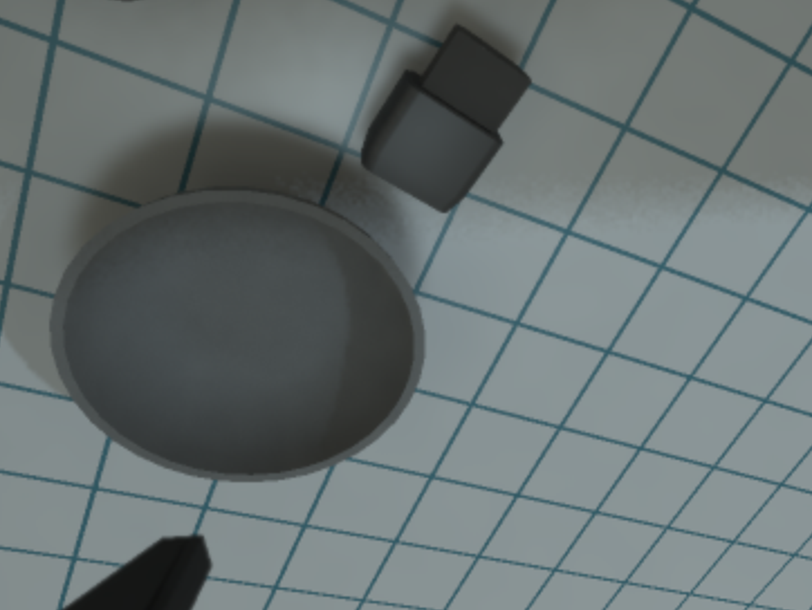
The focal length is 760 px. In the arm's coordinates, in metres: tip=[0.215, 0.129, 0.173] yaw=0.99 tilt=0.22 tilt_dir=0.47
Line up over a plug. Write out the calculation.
Plug: pixel (445, 122)
Spot straight below the gripper: (439, 166)
Offset right in the image ≈ 0.002 m
Offset up in the image ≈ 0.011 m
Image right, in the arm's axes = (cos(yaw), sin(yaw)) = (cos(0.99), sin(0.99)) = (0.549, 0.836)
Image up, in the arm's axes = (-sin(yaw), cos(yaw)) = (-0.836, 0.549)
Move = offset right × image right + offset up × image up = 0.002 × (0.549, 0.836) + 0.011 × (-0.836, 0.549) = (-0.008, 0.008) m
Goal = tip + move = (0.215, 0.129) + (-0.008, 0.008) = (0.207, 0.137) m
Length of the move = √((-0.008)² + 0.008²) = 0.011 m
Lined up to begin with (within 0.02 m)? 0.011 < 0.02, so yes
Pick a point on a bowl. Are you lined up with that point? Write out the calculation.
Bowl: pixel (238, 335)
Spot straight below the gripper: (439, 166)
Offset right in the image ≈ -0.062 m
Offset up in the image ≈ -0.049 m
Image right, in the arm's axes = (cos(yaw), sin(yaw)) = (cos(0.99), sin(0.99)) = (0.549, 0.836)
Image up, in the arm's axes = (-sin(yaw), cos(yaw)) = (-0.836, 0.549)
Move = offset right × image right + offset up × image up = -0.062 × (0.549, 0.836) + (-0.049) × (-0.836, 0.549) = (0.007, -0.079) m
Goal = tip + move = (0.215, 0.129) + (0.007, -0.079) = (0.222, 0.050) m
Length of the move = √(0.007² + (-0.079)²) = 0.079 m
Lined up (within 0.02 m)? 0.079 ≥ 0.02, so no
